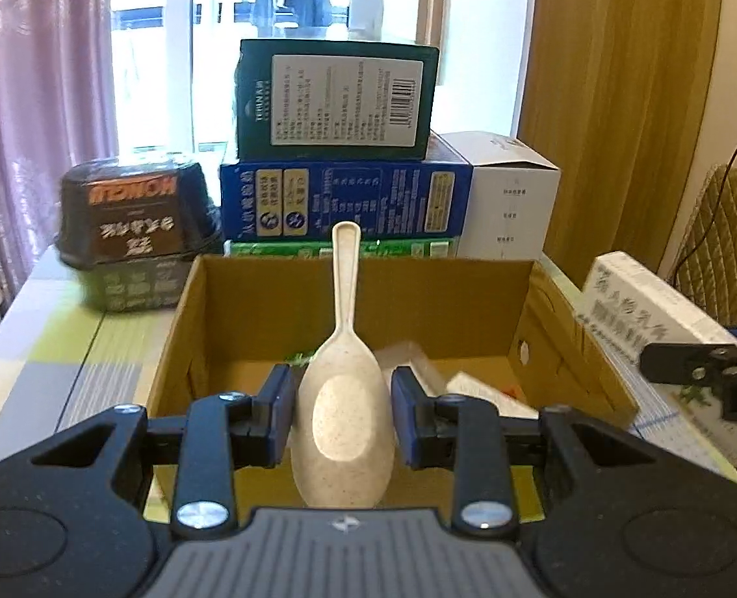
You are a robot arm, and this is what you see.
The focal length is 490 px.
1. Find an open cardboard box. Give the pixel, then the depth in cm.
column 570, row 339, 40 cm
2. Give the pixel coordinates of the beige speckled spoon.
column 344, row 384
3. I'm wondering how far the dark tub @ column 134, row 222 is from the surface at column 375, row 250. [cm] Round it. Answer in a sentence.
A straight line from the surface at column 375, row 250 to the dark tub @ column 134, row 222 would be 27 cm long.
